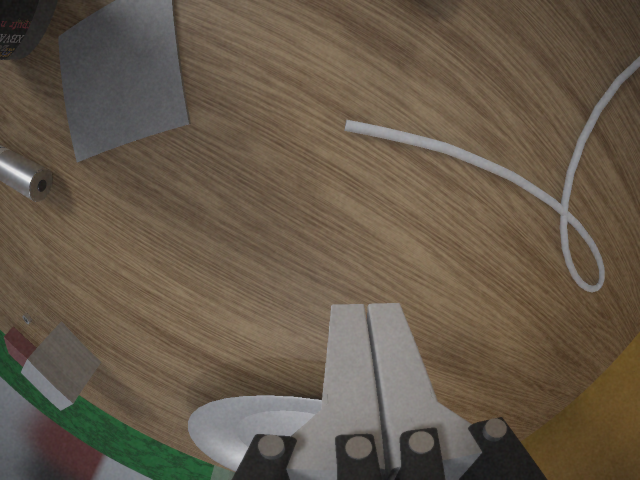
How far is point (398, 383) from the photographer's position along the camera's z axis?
0.058 metres

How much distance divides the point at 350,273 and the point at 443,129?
0.268ft

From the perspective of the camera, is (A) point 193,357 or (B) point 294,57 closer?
(B) point 294,57

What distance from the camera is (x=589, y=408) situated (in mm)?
208

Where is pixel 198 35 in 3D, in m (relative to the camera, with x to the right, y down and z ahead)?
(-0.053, -0.089, 0.102)

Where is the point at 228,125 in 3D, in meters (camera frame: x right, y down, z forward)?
(-0.040, -0.050, 0.119)

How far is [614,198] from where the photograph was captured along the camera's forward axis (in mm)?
123

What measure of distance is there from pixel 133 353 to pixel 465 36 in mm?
282

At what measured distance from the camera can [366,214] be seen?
0.135 m

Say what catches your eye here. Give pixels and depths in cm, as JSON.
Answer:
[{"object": "tile", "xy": [122, 75], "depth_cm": 10.5}, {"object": "cube", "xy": [60, 367], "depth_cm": 15.7}, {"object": "battery", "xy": [24, 175], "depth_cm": 10.8}]

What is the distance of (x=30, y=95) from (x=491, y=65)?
25.4 centimetres

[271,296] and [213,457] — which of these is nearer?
[271,296]

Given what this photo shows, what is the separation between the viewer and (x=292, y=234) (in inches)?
5.51

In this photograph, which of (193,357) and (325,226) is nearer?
(325,226)

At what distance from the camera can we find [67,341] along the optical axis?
175mm

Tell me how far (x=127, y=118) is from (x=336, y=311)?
0.422ft

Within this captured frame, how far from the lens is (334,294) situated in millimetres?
153

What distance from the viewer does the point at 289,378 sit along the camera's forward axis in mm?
184
